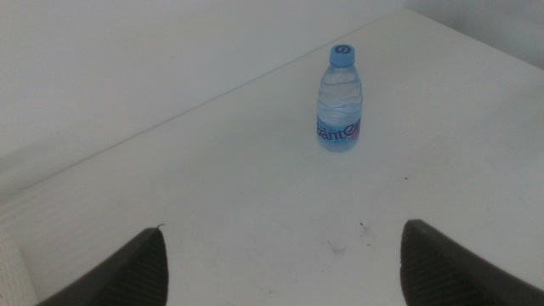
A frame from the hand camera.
### Does the blue cap located at (x=342, y=51) lie left or right of the jaws?
right

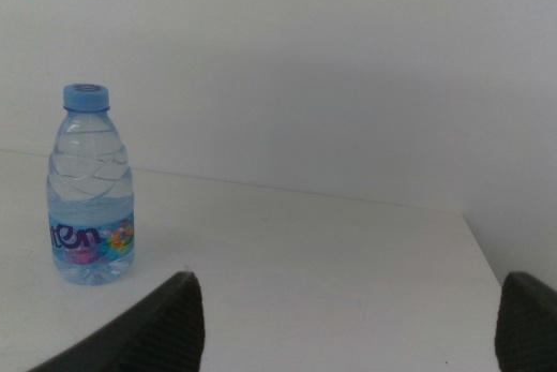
### Does the blue cap located at (x=86, y=97) lie left or right of the jaws?
left

